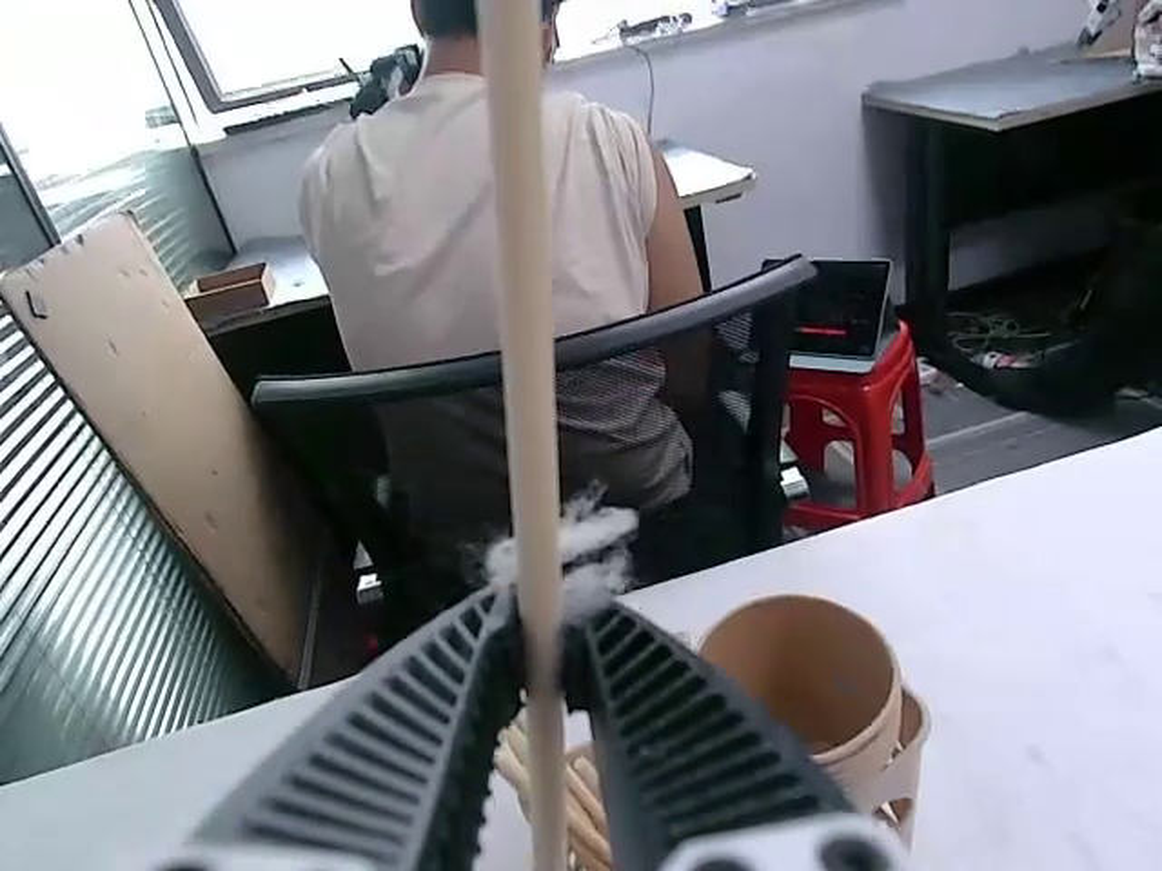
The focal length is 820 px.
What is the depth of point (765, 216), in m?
2.454
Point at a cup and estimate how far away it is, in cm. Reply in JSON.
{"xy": [808, 675], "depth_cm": 36.2}
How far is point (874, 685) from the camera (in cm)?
33.1
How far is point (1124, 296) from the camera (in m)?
1.881
